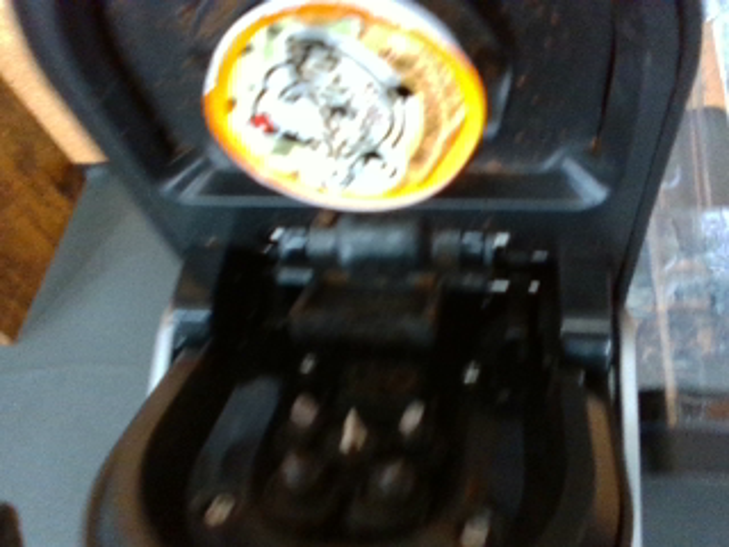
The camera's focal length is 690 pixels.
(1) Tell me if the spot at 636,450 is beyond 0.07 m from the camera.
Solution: Yep
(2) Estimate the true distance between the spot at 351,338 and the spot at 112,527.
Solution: 0.058 m
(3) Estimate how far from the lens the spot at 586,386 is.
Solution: 0.151 m
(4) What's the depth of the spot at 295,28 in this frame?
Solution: 0.109 m
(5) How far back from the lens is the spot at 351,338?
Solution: 0.152 m
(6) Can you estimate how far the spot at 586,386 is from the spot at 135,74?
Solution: 0.115 m
